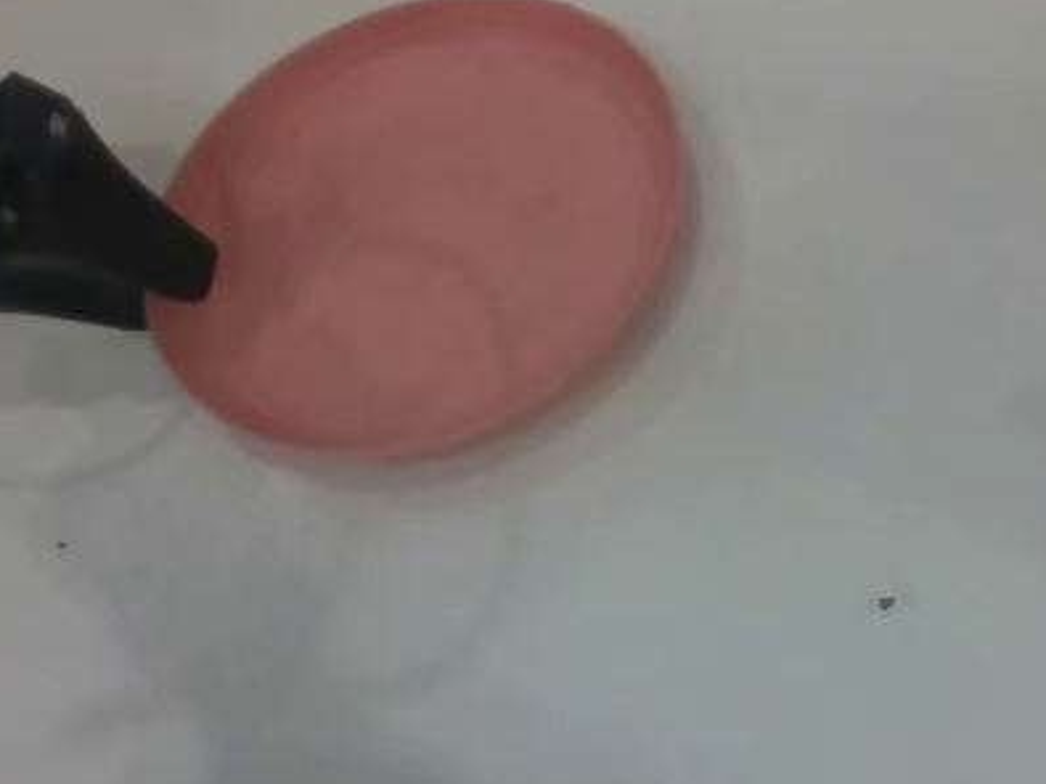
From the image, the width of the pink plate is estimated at 8.2 inches.
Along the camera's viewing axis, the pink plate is 24.0 inches out.
